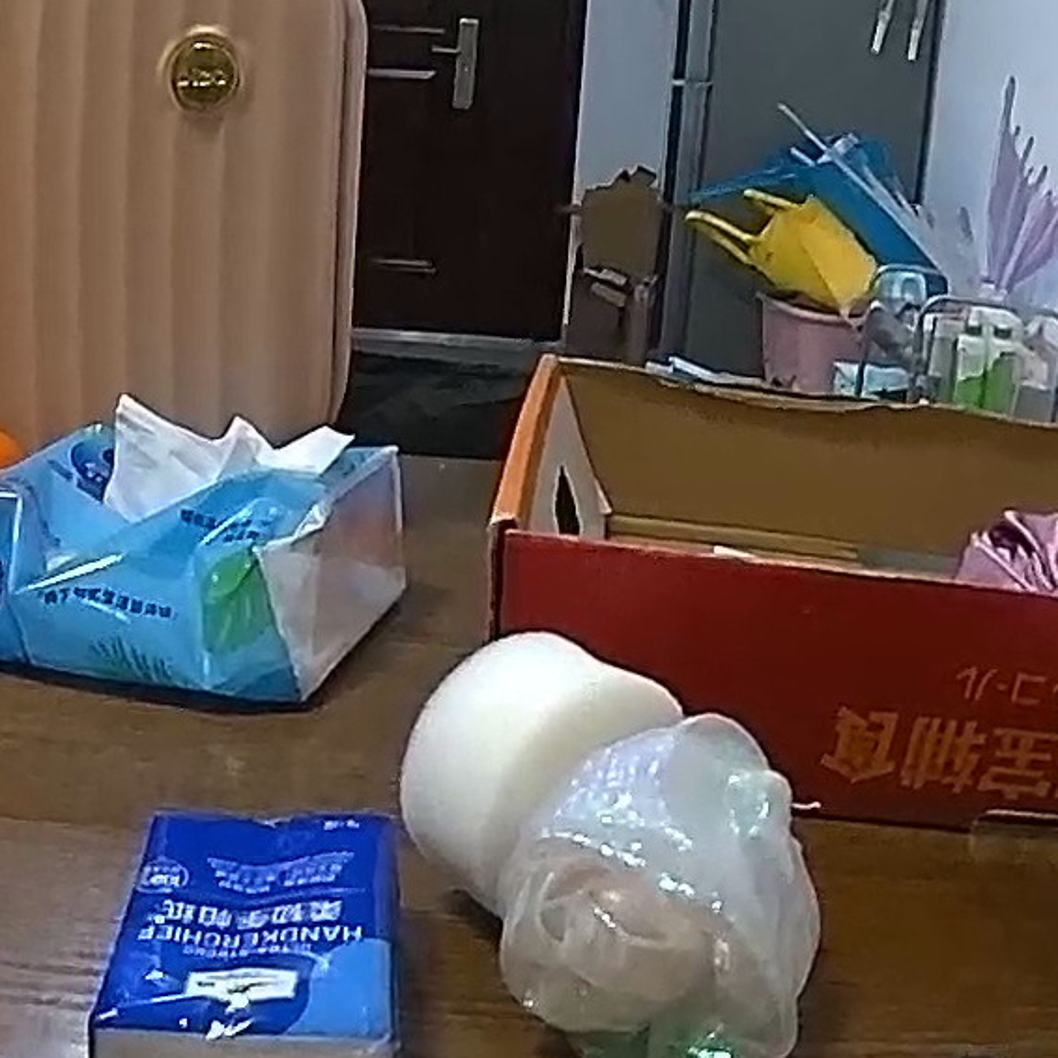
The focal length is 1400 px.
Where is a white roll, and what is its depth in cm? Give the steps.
Location: (526, 707)
Edges: (419, 849), (598, 661)
Size in the image = sqrt((598 - 419)^2 + (849 - 661)^2) = 260 px
Real size ≈ 5.4 cm
Depth = focal length * real size / size in the image = 1400 * 5.4 / 260 = 29.1 cm
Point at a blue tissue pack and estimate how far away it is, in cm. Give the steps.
Location: (245, 1002)
Edges: (106, 973), (394, 976)
Size in the image = sqrt((394 - 106)^2 + (976 - 973)^2) = 288 px
Real size ≈ 5.2 cm
Depth = focal length * real size / size in the image = 1400 * 5.2 / 288 = 25.3 cm
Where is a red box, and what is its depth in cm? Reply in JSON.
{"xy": [972, 707], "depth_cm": 34.0}
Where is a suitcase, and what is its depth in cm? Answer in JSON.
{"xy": [17, 176], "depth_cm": 46.8}
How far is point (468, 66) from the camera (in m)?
4.301
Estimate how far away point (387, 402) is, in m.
1.332
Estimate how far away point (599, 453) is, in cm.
54.8
